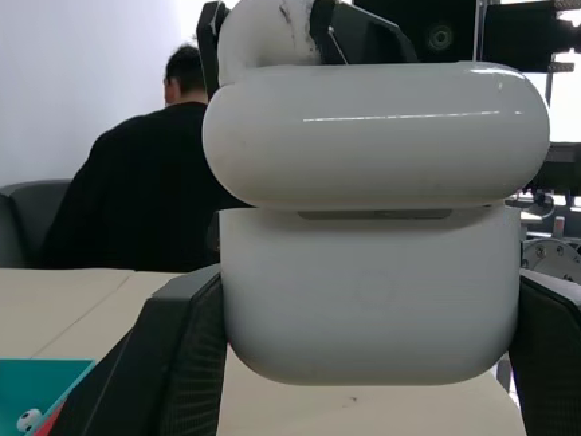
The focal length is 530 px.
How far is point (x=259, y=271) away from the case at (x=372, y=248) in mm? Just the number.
18
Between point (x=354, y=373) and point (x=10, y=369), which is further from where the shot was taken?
point (x=10, y=369)
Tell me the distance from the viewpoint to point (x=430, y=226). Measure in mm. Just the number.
82
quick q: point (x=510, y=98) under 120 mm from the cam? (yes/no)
yes
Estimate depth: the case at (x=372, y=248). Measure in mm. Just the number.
83
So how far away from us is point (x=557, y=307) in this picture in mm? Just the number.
74
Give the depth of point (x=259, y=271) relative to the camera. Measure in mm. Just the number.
85
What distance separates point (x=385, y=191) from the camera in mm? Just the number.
77
